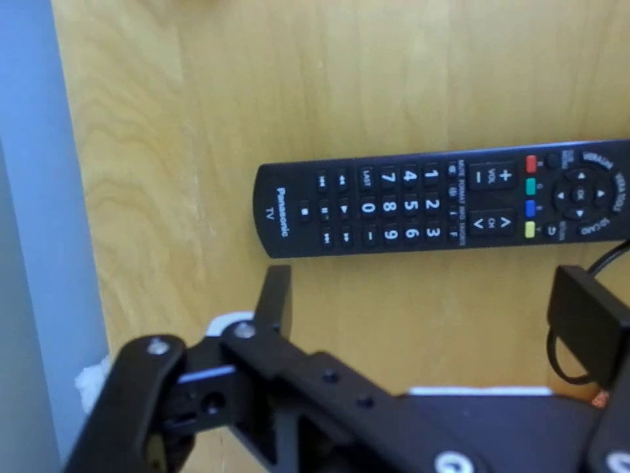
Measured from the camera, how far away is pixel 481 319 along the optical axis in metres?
0.281

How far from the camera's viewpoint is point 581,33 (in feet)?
0.793

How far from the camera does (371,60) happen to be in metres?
0.253

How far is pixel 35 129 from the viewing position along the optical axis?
563mm

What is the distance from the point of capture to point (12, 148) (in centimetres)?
57.0

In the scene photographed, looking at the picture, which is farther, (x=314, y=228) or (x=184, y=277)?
(x=184, y=277)

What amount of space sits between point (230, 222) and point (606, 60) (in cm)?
21.8

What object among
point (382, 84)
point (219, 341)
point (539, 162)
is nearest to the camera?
point (219, 341)

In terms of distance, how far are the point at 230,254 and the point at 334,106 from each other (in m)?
0.104

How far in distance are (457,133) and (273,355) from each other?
193mm

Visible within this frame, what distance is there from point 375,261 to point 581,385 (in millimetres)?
146

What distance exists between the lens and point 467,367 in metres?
0.289

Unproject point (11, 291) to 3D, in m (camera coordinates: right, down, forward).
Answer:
(-0.359, 0.065, 0.582)

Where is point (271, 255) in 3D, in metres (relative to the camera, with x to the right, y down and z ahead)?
(-0.024, 0.010, 0.268)

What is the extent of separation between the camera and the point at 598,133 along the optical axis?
252 millimetres

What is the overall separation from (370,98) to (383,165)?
0.132ft

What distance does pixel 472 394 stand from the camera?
0.315 feet

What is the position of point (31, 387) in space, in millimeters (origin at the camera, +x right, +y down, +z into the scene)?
(-355, 189, 614)

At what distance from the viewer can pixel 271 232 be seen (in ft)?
0.869

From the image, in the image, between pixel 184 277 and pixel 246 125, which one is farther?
pixel 184 277

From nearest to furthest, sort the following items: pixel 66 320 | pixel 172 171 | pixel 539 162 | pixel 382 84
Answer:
pixel 539 162, pixel 382 84, pixel 172 171, pixel 66 320

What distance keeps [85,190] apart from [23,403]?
17.78 inches

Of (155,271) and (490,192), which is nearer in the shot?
(490,192)
